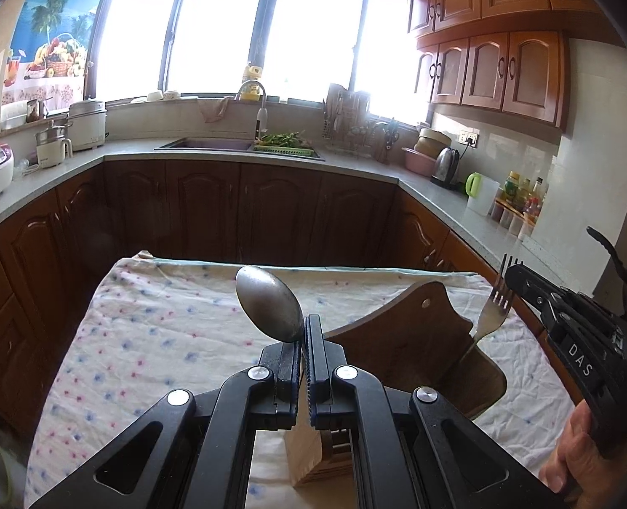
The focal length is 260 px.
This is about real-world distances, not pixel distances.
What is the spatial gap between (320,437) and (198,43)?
2.056 metres

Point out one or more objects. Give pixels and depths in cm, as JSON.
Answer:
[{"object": "wooden block", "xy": [308, 460], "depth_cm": 11.8}, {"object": "flowered cloth", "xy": [152, 330], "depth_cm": 27.3}, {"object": "metal spoon", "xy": [270, 307], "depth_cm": 9.2}, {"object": "fork", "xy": [495, 307], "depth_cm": 15.2}, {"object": "wooden utensil holder", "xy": [401, 347], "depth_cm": 15.5}]

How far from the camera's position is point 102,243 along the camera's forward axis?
3.279 ft

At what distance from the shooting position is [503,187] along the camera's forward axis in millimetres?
1048

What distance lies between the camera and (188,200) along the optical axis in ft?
3.494

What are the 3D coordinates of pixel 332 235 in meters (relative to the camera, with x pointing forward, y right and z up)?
(1.257, 0.092, 0.094)

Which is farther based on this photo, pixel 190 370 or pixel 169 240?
pixel 169 240

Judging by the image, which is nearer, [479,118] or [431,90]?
[479,118]

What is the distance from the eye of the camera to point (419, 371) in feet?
0.560

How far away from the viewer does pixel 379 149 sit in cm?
142.6

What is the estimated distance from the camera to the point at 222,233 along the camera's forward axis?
1179 millimetres

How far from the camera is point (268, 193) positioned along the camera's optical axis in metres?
1.111

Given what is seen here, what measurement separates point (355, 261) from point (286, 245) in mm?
370

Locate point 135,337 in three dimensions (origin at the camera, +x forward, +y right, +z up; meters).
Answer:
(0.256, -0.220, -0.103)

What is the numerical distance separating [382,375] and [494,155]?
1467 mm

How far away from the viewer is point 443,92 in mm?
1108

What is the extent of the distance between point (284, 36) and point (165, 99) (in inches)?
35.03

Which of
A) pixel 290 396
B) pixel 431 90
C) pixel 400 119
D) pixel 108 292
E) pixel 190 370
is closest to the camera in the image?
pixel 290 396
